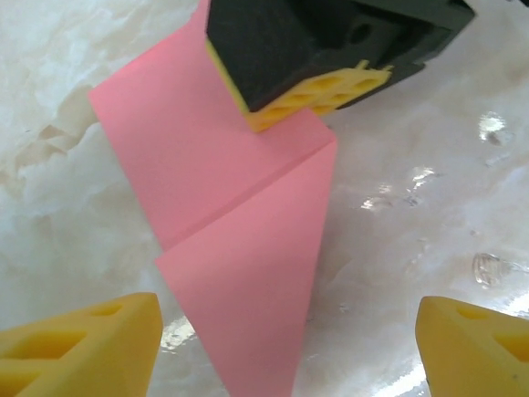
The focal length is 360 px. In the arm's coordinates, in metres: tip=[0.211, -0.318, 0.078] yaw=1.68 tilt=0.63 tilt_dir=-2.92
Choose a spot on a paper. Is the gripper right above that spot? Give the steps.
Paper: pixel (212, 164)
Spot straight below the gripper: (299, 288)
Error right in the image: about -0.040 m
Error up in the image: about 0.053 m
Image right, in the arm's axes = (cos(yaw), sin(yaw)) = (cos(1.68), sin(1.68)) = (-0.109, 0.994)
Image up, in the arm's axes = (-sin(yaw), cos(yaw)) = (-0.994, -0.109)
Move = error right * image right + error up * image up = -0.040 * (-0.109, 0.994) + 0.053 * (-0.994, -0.109) = (-0.048, -0.046) m
New position = tip + move = (0.211, -0.318) + (-0.048, -0.046) = (0.163, -0.364) m
Length of the move = sqrt((-0.048)^2 + (-0.046)^2) = 0.066 m
Lined up (within 0.02 m)? 0.066 >= 0.02, so no
